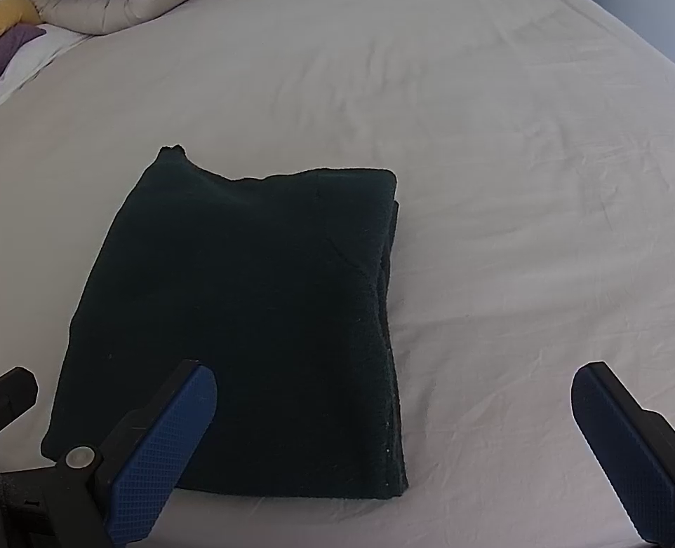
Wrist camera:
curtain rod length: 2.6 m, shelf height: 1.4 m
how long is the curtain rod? the curtain rod is 2.6 m long.
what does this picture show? a dark green folded piece of fabric lies on a bed with a pale sheet, with a gripper's blue-padded fingers at the bottom of the view.
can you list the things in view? there's a dark folded cloth, a light bed sheet, some pillows or cushions in the top left corner, and the gripper's black and blue fingers.
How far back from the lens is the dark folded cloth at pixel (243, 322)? 9.9 inches
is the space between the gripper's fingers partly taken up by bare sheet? yes, it is
